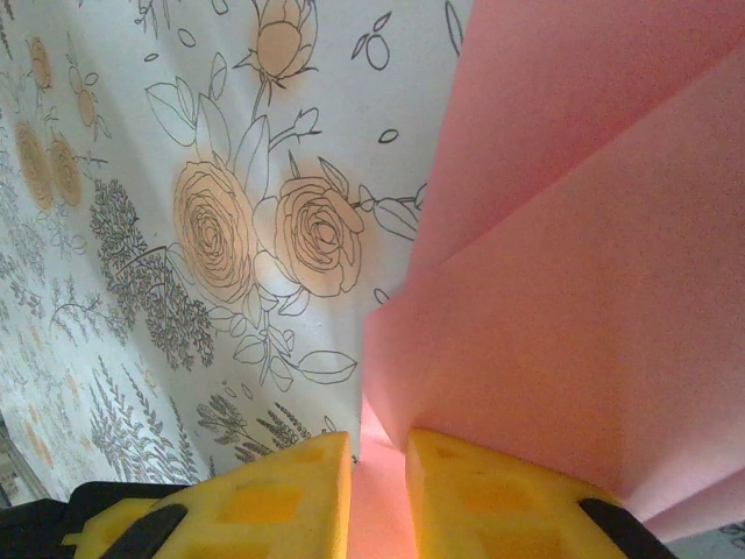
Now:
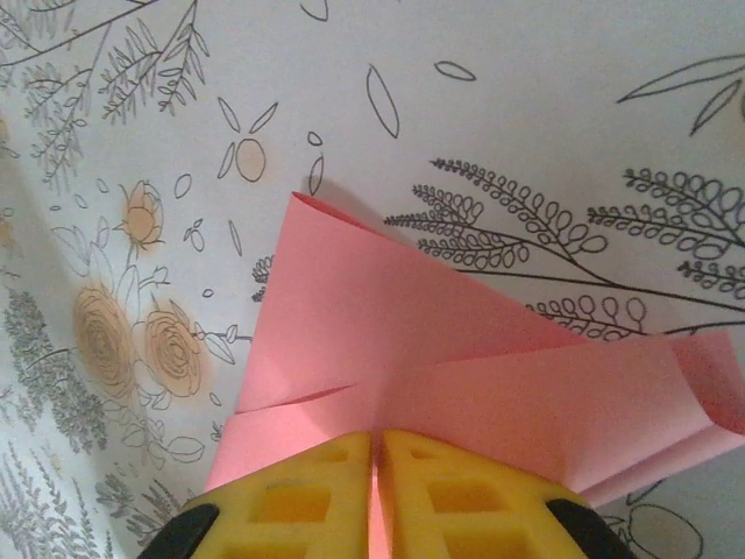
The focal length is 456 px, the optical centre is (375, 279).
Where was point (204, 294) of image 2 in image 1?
[381, 138]
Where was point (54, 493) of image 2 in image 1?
[148, 412]
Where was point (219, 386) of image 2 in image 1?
[392, 277]
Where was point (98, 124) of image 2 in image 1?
out of view
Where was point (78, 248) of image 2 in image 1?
[182, 108]
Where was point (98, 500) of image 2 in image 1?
[200, 422]
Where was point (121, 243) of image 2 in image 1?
[246, 87]
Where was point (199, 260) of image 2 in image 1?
[378, 84]
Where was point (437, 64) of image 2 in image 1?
out of view
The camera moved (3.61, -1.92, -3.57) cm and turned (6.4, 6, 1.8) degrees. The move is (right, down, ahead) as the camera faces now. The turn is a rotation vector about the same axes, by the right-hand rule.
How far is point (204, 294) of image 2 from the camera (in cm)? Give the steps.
Match in image 1: (381, 138)
Lens distortion: small
Corrected for the turn = (381, 138) rotated by (-6.4, -6, -1.8) degrees = (330, 192)
Shift in x = 330 - 204 = 126 px
Pixels from centre = 330 - 375 = -45 px
Depth = (focal length × move right - pixels from centre × move ahead) / shift = (456 × 3.61 - (-45) × (-3.57)) / 126 = (1646.16 - 160.65) / 126 = 1485.51 / 126 = 11.8 cm
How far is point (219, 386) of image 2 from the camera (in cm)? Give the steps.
Match in image 1: (392, 277)
Lens distortion: small
Corrected for the turn = (392, 277) rotated by (-6.4, -6, -1.8) degrees = (345, 328)
Shift in x = 345 - 219 = 126 px
Pixels from centre = 345 - 375 = -30 px
Depth = (focal length × move right - pixels from centre × move ahead) / shift = (456 × 3.61 - (-30) × (-3.57)) / 126 = (1646.16 - 107.1) / 126 = 1539.06 / 126 = 12.2 cm
